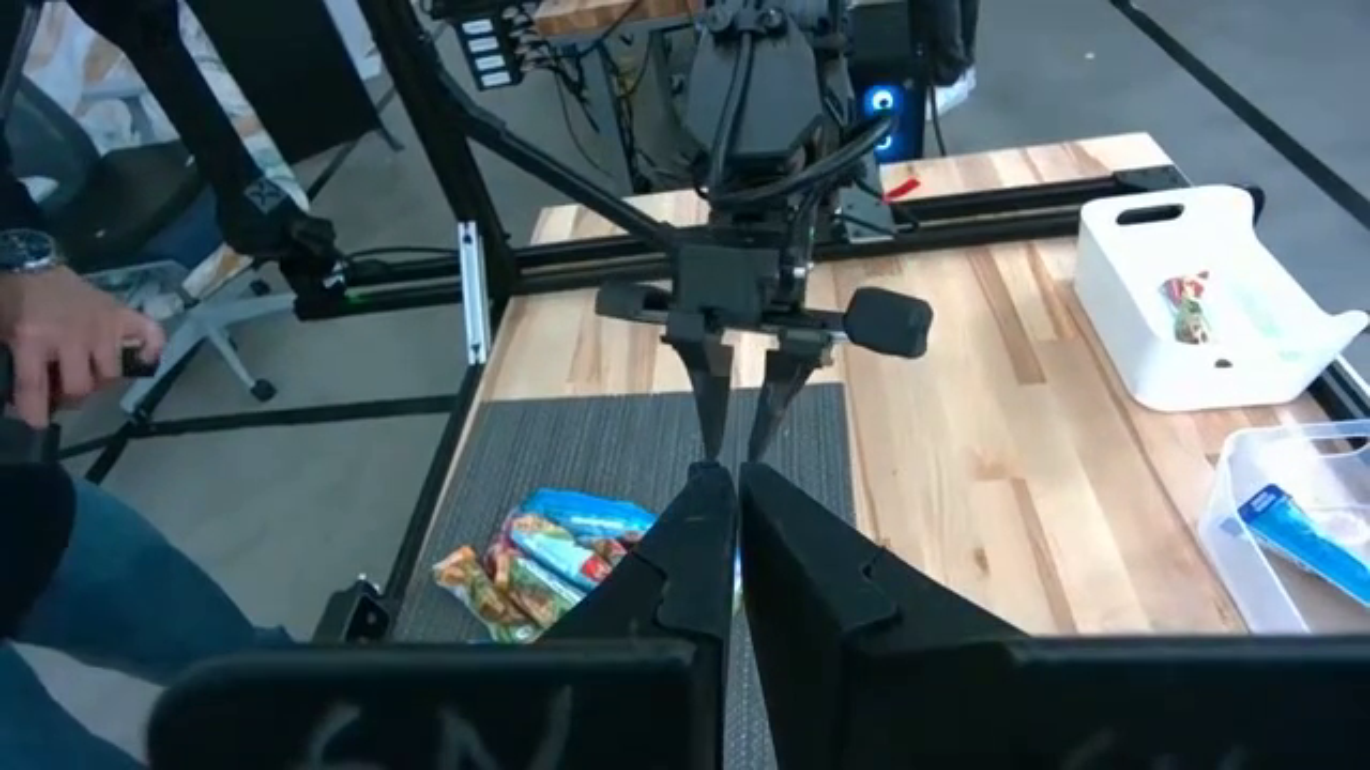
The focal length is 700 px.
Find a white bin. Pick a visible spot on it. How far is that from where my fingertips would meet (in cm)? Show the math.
Where the fingertips would meet: pixel (748, 499), depth ≈ 10.9 cm
White bin: pixel (1159, 236), depth ≈ 63.3 cm
Ahead = object depth - fingertip depth = 63.3 - 10.9 = 52.4 cm
Right of the fingertips ≈ 42.8 cm
Down from the fingertips ≈ -15.1 cm
Distance = √(ahead² + right² + down²) = √(52.4² + 42.8² + (-15.1)²) = 69.3 cm
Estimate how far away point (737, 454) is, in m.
0.600
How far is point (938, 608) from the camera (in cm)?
6.3
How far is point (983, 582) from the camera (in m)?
0.486
